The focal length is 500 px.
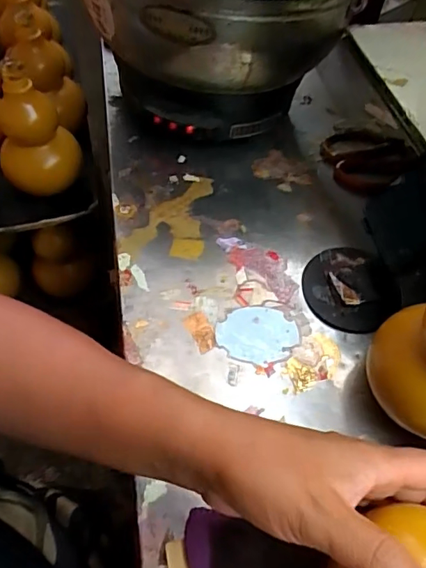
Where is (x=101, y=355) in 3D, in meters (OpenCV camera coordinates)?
(-0.066, 0.042, 0.304)

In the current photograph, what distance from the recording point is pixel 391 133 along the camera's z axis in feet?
1.990

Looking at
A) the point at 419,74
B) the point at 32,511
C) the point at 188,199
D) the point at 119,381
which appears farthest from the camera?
the point at 188,199

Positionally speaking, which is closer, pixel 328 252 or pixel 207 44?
pixel 207 44

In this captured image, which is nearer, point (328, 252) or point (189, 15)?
point (189, 15)

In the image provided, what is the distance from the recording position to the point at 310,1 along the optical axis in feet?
1.356

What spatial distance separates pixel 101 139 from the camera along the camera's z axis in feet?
4.599

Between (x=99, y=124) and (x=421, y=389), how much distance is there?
4.021 feet

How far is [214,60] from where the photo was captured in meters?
0.452

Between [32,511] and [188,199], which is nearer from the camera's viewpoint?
[32,511]

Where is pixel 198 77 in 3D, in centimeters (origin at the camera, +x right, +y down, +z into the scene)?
(-1.3, -19.8, 47.7)

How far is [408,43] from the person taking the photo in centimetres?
48.4

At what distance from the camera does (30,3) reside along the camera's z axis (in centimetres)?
68.5

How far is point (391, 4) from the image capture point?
2.513 feet

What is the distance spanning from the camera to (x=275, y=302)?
1.488 feet

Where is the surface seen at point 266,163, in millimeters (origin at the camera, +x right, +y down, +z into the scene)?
(62, -137, 567)

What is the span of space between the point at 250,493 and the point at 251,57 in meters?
0.369

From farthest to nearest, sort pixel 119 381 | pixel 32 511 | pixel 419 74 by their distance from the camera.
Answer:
pixel 419 74
pixel 32 511
pixel 119 381

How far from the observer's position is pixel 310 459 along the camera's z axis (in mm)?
235

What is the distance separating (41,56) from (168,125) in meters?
0.246

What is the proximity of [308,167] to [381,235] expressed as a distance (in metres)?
0.195

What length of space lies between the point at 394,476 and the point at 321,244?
0.931 feet

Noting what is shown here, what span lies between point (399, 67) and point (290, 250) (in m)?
0.199
